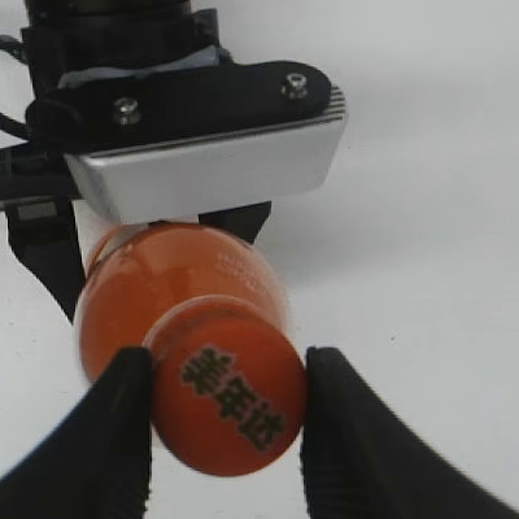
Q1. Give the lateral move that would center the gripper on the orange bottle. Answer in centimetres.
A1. Left: 0.6 cm

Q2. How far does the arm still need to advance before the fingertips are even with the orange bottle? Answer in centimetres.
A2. Roughly 4.5 cm

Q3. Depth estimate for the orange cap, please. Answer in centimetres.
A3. Roughly 11.1 cm

